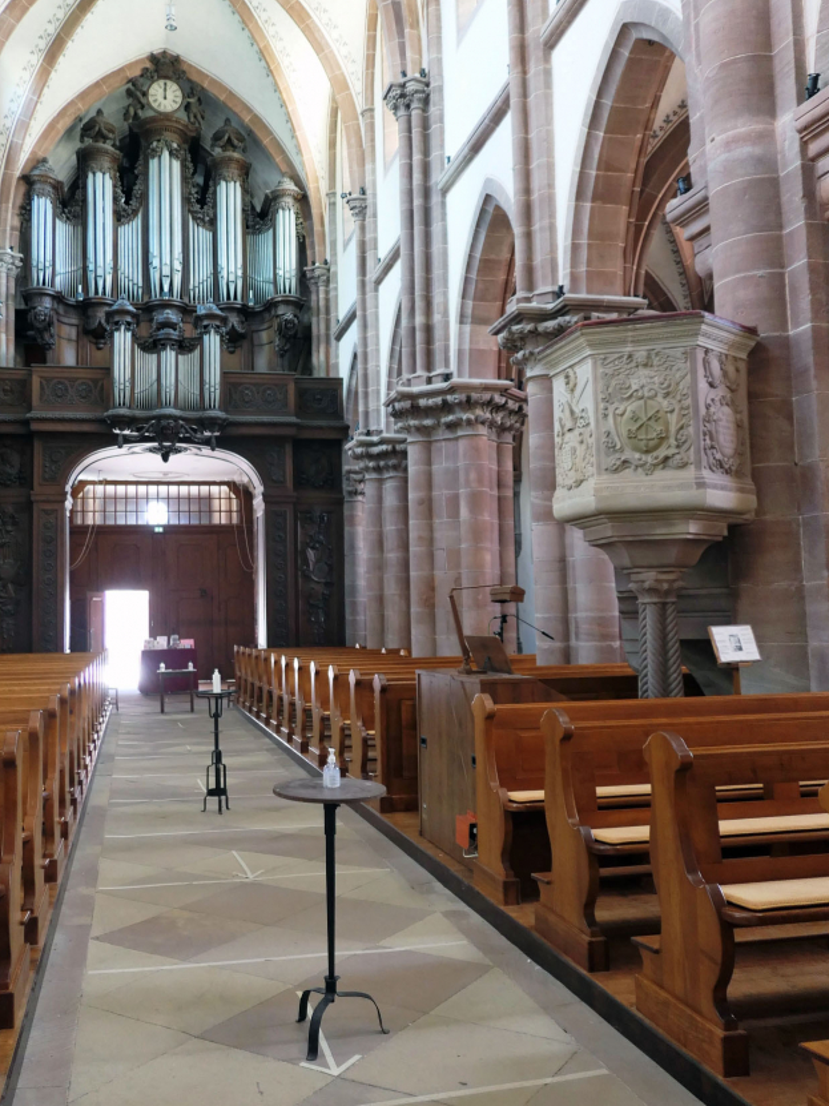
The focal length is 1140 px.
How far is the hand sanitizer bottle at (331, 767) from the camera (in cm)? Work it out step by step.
Edge pixels: (331, 747), (331, 788)
True span ≈ 15.7 cm
Span in the image = 788 − 747 = 41 px
Depth = focal length × true span ÷ span in the image = 1140 × 15.7 ÷ 41 = 436.5 cm
